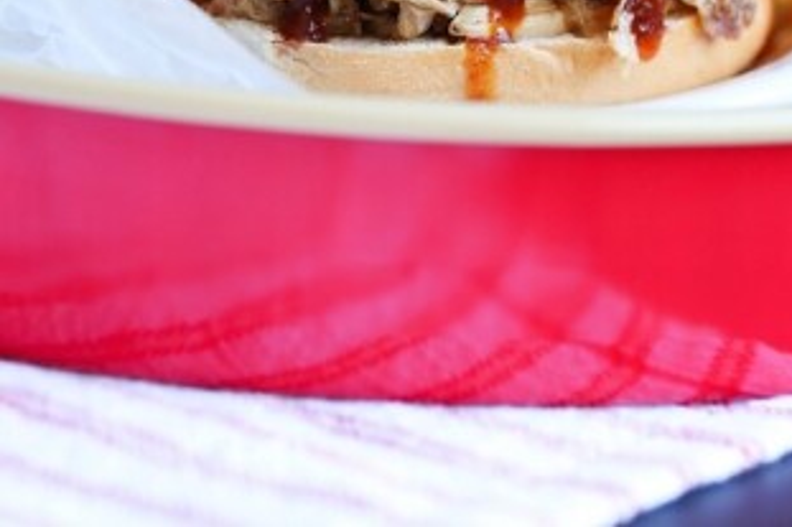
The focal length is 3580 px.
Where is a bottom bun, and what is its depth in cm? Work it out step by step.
Location: (523, 59)
Edge pixels: (248, 44), (757, 54)
Size in the image = √((757 − 248)² + (54 − 44)²) = 509 px
Physical size ≈ 7.9 cm
Depth = focal length × physical size ÷ size in the image = 3580 × 7.9 ÷ 509 = 55.6 cm
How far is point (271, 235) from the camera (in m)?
0.506
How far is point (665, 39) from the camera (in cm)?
56.3
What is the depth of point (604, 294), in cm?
51.0
